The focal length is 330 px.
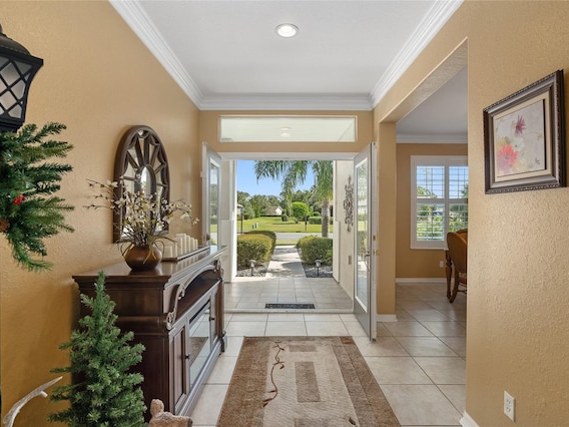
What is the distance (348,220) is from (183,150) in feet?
9.98

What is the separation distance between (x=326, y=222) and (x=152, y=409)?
9899mm

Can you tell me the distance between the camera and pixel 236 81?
3.83 meters

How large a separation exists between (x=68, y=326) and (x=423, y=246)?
242 inches

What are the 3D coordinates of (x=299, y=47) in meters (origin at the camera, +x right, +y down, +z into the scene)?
(0.13, -1.50, 3.01)

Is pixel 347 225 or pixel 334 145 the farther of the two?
pixel 347 225

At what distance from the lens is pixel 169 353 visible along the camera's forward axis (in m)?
1.81

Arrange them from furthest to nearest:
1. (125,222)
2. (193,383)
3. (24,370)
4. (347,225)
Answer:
(347,225)
(193,383)
(125,222)
(24,370)

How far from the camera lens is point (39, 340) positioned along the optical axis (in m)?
1.53

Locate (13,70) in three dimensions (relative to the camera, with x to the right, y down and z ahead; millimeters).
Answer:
(-788, -416, 971)

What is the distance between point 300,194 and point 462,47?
11615mm

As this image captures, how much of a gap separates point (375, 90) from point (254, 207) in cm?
1033

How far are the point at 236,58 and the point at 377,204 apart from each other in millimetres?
2053

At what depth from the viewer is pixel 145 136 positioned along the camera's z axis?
102 inches

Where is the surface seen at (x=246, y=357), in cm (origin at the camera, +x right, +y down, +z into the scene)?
(-36, 138, 320)

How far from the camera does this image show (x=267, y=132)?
14.7ft

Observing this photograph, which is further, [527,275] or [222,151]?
[222,151]

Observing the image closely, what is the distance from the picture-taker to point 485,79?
1.91m

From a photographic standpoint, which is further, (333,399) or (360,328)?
(360,328)

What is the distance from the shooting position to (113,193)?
211 cm

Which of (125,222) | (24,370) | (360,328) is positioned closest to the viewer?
(24,370)

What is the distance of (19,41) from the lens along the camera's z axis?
142 cm

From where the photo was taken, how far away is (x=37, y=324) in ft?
4.97
